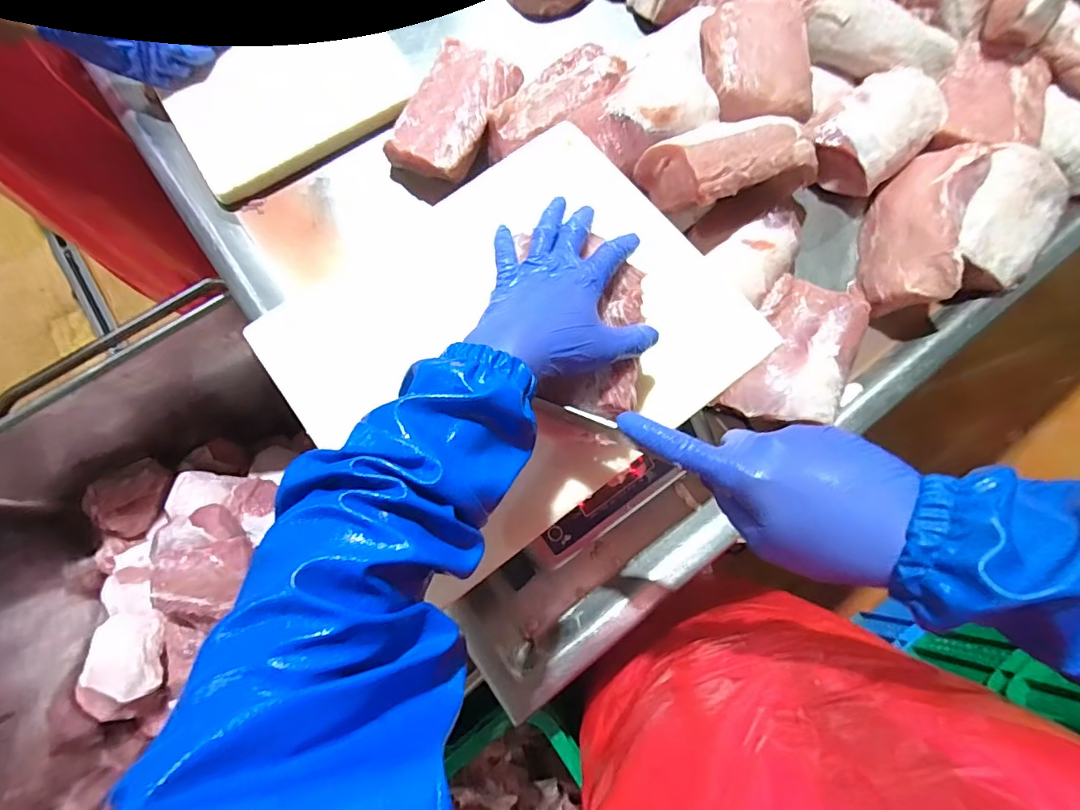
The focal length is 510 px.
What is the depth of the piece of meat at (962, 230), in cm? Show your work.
Opposite edges: (860, 229), (1056, 228)
Actual size: about 22.7 cm
Size in the image = sqrt((1056 - 860)^2 + (229 - 228)^2) = 196 px
Depth = focal length * actual size / size in the image = 510 * 22.7 / 196 = 59.1 cm
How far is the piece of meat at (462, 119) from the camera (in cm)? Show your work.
Opposite edges: (489, 50), (414, 173)
Actual size: about 18.0 cm
Size in the image = sqrt((489 - 414)^2 + (173 - 50)^2) = 144 px
Depth = focal length * actual size / size in the image = 510 * 18.0 / 144 = 63.8 cm
